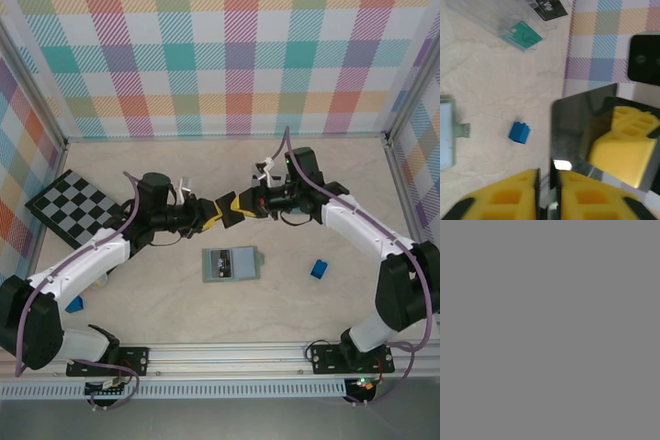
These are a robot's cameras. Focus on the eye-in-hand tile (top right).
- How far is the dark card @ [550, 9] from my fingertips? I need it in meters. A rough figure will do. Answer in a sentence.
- From the fingertips, the distance to the dark card @ [550, 9] comes to 0.32 m.
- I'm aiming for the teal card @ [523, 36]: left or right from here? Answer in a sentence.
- Relative to my fingers, the teal card @ [523, 36] is on my left.
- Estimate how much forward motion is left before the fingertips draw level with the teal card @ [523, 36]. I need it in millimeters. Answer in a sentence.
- Moving straight along its axis, the tool tip reaches the level of the teal card @ [523, 36] after 314 mm.
